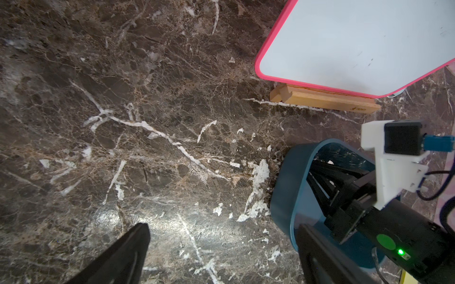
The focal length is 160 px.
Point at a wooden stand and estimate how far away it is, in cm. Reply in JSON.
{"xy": [294, 95], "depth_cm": 20.9}
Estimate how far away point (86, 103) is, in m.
0.185
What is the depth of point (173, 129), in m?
0.218
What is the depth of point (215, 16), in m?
0.231
